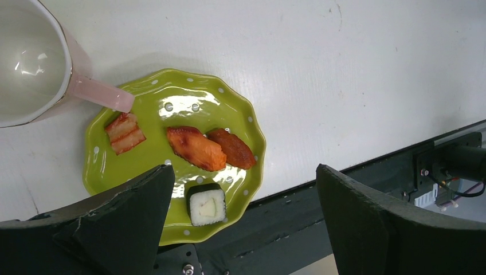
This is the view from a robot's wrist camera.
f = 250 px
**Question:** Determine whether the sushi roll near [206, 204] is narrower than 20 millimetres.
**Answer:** no

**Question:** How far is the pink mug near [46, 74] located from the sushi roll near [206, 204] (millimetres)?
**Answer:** 200

